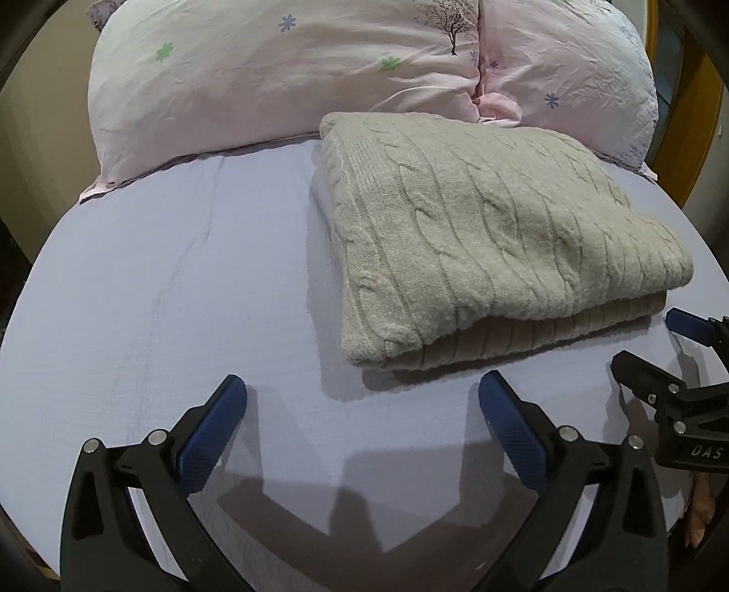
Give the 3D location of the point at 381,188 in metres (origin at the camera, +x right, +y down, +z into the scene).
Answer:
(0.006, -0.043, 0.106)

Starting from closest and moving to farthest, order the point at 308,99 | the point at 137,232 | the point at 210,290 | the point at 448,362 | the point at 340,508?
the point at 340,508 → the point at 448,362 → the point at 210,290 → the point at 137,232 → the point at 308,99

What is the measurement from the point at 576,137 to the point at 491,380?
493 mm

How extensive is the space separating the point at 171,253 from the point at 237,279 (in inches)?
2.80

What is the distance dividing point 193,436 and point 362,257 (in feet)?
0.279

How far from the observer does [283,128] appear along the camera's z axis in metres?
0.260

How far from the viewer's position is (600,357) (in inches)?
4.93

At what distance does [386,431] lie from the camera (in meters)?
0.109

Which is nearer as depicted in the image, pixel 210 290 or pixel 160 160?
pixel 210 290

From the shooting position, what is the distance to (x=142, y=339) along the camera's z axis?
13.0 cm

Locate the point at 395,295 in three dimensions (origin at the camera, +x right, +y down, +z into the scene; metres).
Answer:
(0.010, -0.001, 0.099)

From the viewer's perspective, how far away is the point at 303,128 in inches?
10.51

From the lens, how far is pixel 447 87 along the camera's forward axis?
0.836ft

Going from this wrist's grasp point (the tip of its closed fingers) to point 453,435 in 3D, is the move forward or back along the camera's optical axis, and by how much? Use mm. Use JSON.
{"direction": "back", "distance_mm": 23}

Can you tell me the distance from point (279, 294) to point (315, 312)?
24 mm

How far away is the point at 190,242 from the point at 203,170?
122mm

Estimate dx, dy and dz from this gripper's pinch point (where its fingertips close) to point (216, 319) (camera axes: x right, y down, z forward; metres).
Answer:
(-0.082, -0.023, 0.009)

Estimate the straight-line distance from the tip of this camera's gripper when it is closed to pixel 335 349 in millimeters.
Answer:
18

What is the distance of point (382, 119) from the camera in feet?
0.481

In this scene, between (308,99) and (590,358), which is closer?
(590,358)

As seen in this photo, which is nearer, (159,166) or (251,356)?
(251,356)

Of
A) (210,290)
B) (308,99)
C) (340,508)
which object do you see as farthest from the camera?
(308,99)

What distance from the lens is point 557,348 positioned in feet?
0.430

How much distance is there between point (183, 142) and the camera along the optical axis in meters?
0.236

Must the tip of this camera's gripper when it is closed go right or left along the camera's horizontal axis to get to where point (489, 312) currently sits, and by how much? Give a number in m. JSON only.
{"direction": "right", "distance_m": 0.047}

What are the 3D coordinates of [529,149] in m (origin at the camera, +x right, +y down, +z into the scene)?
(0.100, -0.091, 0.134)

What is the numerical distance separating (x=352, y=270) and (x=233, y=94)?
0.871 feet
